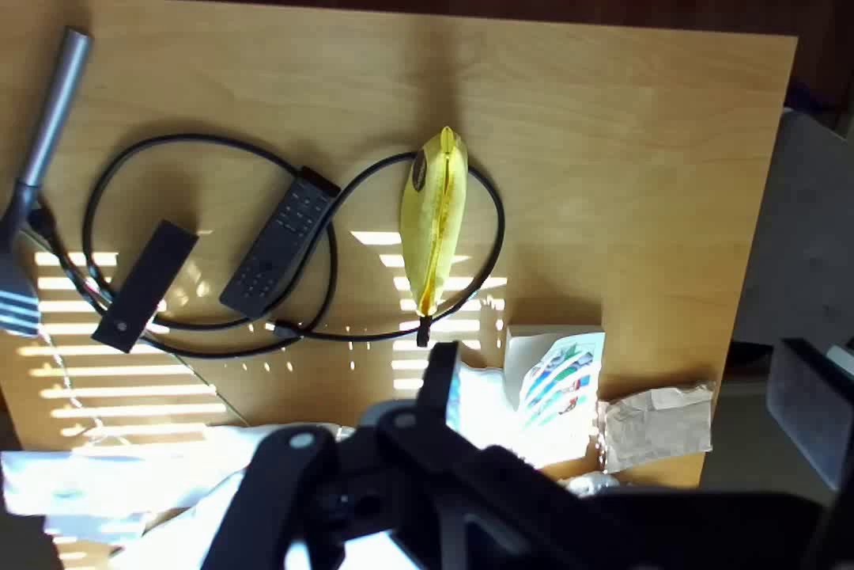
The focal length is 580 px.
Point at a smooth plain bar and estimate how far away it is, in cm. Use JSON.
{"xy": [145, 286], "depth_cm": 59.8}
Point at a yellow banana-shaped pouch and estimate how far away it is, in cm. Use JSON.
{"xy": [435, 222], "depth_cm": 60.3}
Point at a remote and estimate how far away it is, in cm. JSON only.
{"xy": [276, 246], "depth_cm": 62.5}
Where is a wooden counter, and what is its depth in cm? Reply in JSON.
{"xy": [633, 142], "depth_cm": 67.4}
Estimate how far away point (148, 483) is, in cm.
73.2
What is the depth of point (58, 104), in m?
0.548
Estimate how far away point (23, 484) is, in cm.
69.7
